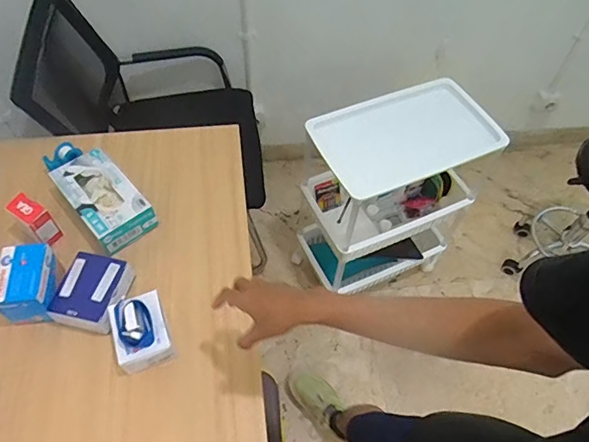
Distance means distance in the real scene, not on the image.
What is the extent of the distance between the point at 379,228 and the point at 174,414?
836mm

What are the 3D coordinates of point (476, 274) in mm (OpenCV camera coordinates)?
(639, 186, 1644)

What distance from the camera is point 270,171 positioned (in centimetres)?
179.0

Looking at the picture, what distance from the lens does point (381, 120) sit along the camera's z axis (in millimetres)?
1213

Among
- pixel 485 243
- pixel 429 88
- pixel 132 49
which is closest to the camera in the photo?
pixel 429 88

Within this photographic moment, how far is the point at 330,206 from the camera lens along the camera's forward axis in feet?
4.601

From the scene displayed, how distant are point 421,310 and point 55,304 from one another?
0.593m

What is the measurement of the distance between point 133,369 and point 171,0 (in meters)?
1.095

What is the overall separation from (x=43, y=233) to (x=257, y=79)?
993 millimetres

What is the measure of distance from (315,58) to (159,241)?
94.6 centimetres

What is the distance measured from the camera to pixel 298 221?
1.742 metres

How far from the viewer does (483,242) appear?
1.747 meters

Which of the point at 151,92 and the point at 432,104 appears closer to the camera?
the point at 432,104

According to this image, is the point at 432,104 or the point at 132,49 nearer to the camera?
the point at 432,104

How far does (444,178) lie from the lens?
1.368 metres

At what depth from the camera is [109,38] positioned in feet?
4.610

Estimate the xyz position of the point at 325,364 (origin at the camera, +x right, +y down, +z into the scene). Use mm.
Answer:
(97, 447, 1466)

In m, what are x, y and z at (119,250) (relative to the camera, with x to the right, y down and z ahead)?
(-0.325, 0.054, 0.869)

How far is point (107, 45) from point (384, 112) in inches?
33.73

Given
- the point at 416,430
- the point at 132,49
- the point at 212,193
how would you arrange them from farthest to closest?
1. the point at 132,49
2. the point at 212,193
3. the point at 416,430

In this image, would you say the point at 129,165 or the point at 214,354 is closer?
the point at 214,354

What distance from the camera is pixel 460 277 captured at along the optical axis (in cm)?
163.7

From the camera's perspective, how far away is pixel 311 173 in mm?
1823
